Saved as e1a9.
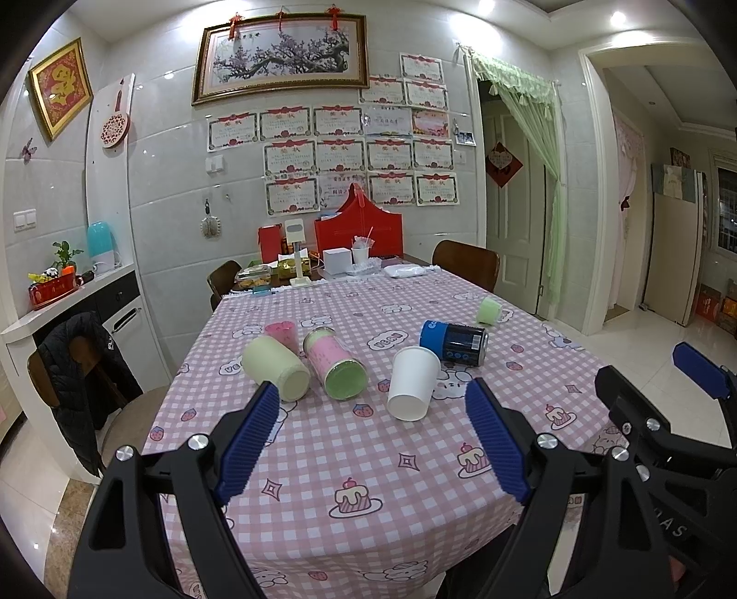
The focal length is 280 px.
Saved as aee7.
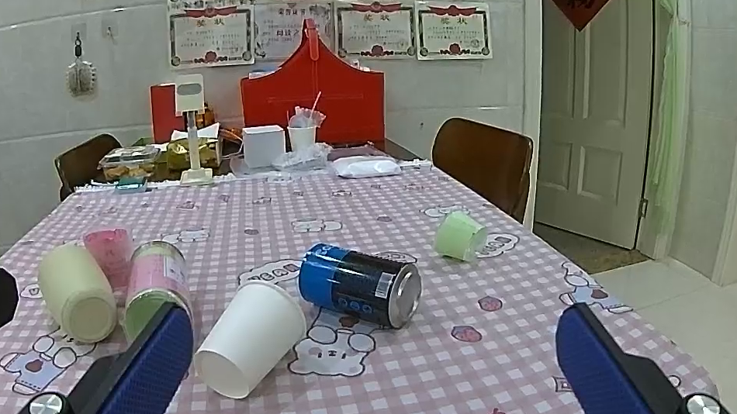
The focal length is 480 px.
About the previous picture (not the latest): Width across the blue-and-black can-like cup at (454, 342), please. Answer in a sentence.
Side to side, the width of the blue-and-black can-like cup at (454, 342) is about 69 mm.
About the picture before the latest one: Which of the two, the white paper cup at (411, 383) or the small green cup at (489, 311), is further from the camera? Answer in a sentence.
Given the white paper cup at (411, 383) and the small green cup at (489, 311), the farther one from the lens is the small green cup.
